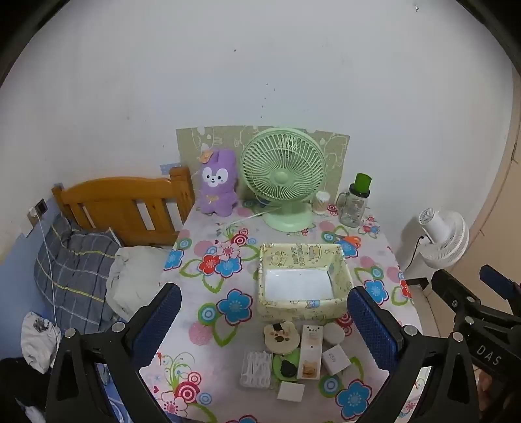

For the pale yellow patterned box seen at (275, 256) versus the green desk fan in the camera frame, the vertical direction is down.
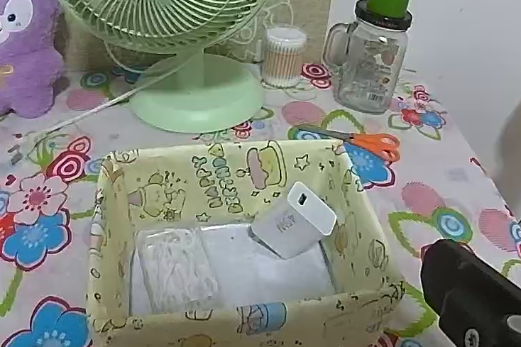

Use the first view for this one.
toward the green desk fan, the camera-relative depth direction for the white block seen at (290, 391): farther
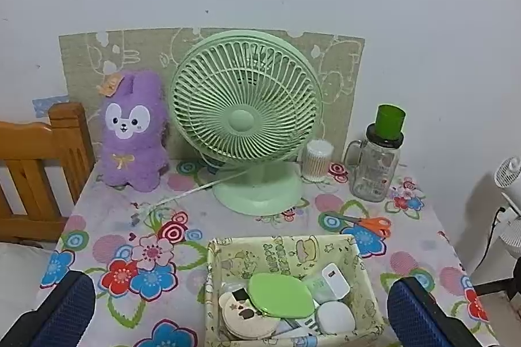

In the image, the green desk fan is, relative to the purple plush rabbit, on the right.
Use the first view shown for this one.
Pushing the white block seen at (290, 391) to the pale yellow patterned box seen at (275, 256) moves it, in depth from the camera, farther
